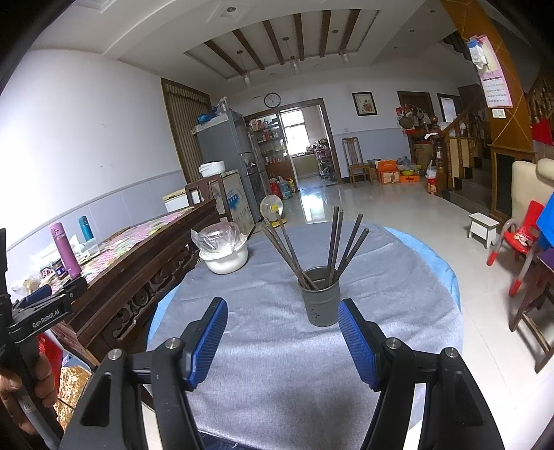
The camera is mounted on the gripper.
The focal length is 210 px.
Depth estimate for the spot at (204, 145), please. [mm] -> 2798 millimetres
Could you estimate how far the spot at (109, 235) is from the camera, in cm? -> 127.8 centimetres
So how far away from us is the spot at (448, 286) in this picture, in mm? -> 352 millimetres
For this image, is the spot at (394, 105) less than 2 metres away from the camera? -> No
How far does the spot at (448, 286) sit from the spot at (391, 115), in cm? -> 486.6 centimetres
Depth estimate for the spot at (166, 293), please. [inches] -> 26.9 inches
